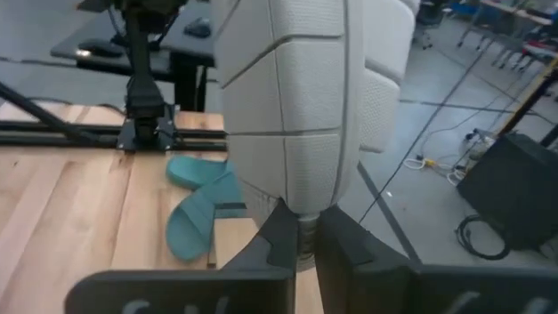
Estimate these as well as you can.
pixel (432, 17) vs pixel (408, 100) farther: pixel (432, 17)
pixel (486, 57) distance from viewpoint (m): 5.73
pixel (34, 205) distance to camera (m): 0.55
